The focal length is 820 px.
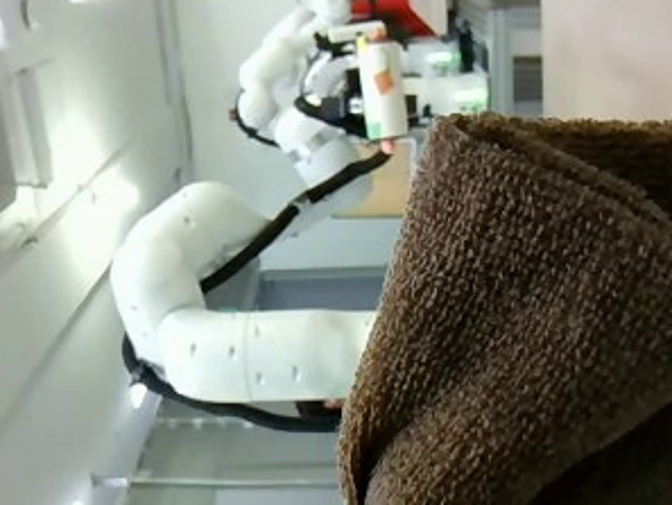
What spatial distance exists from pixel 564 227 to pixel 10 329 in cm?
333.4

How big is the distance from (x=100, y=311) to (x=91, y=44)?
1.47 m

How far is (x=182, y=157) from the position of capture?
618.6 cm

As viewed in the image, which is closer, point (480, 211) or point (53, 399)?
point (480, 211)

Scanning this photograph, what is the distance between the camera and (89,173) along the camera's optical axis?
4154 mm

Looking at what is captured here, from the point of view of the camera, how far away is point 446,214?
0.12 metres

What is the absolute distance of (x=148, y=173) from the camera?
5244 mm

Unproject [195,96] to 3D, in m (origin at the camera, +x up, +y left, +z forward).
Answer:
(1.193, 1.040, 6.123)

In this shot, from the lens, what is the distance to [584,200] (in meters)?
0.10

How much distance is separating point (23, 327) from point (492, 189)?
11.280 ft

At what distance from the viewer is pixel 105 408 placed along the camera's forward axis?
13.798 ft

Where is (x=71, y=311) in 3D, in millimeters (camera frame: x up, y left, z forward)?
(-275, 1267, 3815)

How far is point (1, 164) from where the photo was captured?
3081mm

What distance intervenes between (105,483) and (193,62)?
3.32 m

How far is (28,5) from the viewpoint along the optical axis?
348.6cm

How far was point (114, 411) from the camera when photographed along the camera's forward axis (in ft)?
14.30

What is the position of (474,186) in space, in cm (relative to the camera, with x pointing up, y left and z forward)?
(0.9, -1.9, 11.4)

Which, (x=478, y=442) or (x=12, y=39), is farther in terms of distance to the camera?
(x=12, y=39)

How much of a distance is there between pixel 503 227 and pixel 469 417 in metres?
0.03

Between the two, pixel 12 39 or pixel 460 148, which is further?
pixel 12 39
